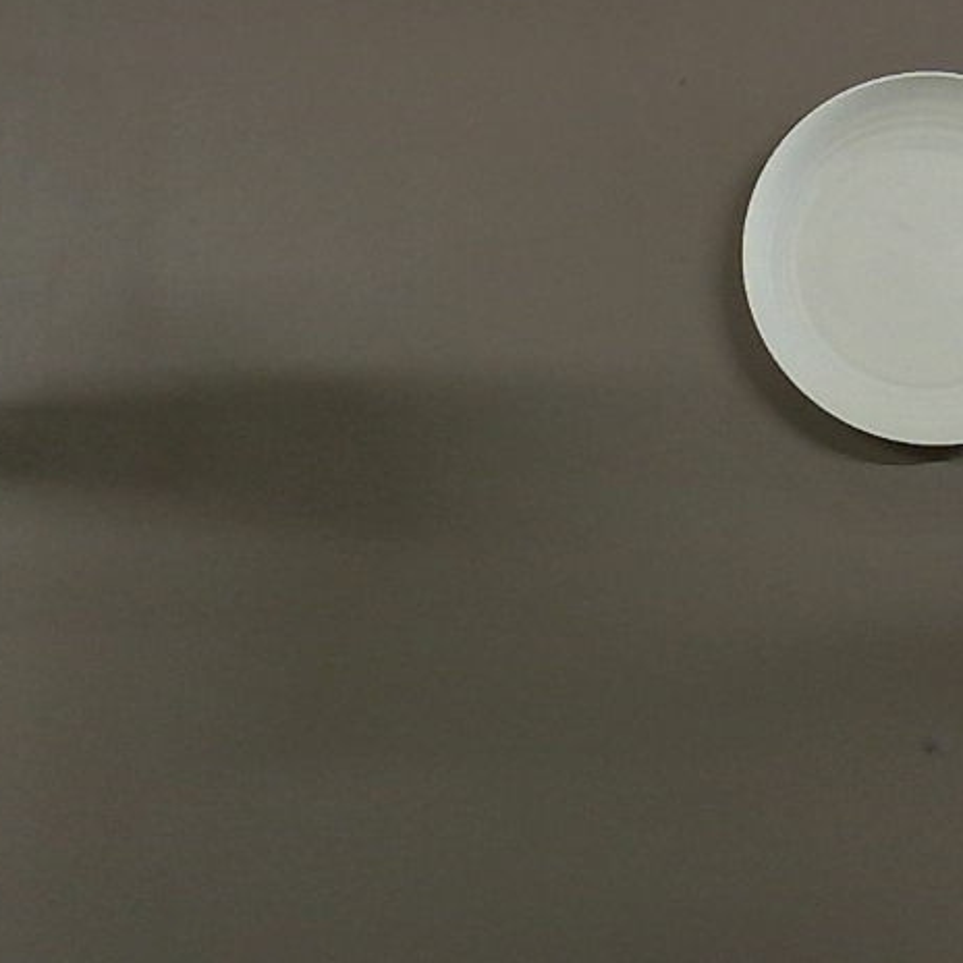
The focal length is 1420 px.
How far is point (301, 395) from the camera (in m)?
0.855
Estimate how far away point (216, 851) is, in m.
0.832
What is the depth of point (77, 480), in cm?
84.8
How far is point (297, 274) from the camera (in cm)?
87.0
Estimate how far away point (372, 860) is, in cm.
82.6
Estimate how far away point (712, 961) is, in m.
0.816
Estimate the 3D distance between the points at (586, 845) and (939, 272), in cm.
39.9
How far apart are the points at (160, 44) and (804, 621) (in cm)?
53.1
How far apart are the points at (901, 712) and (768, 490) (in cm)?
15.2
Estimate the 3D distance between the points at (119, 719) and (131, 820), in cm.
5.9
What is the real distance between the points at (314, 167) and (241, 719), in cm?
33.6
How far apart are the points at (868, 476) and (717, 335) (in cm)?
12.4
